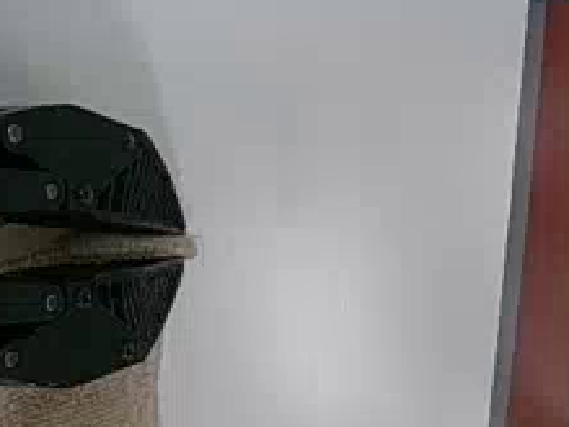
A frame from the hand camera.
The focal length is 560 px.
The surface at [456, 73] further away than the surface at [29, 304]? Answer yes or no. yes
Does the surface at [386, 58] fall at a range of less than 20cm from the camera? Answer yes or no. no
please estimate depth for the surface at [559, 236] 239.2cm
